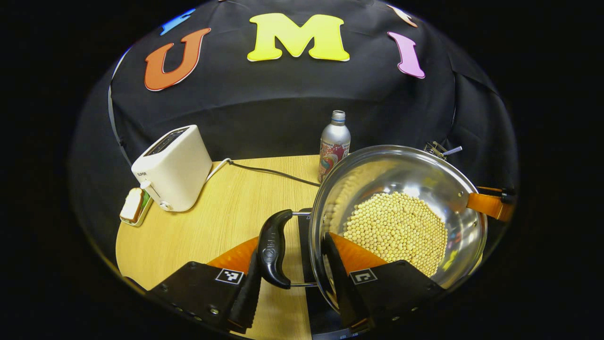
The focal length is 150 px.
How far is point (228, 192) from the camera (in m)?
0.323
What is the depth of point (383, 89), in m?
0.407
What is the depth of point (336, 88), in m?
0.415
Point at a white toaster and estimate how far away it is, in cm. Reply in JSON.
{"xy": [172, 167], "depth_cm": 22.7}
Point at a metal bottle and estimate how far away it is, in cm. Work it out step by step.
Location: (334, 144)
Endpoints: (320, 144), (349, 148)
Size in pixels = √((349 - 320)² + (148 - 144)²) = 29 px
Real size ≈ 5.6 cm
Depth = focal length · real size / size in pixels = 150 · 5.6 / 29 = 29.0 cm
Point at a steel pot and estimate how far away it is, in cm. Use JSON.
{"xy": [401, 189], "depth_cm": 20.4}
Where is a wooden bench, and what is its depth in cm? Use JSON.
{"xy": [226, 212], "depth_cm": 27.7}
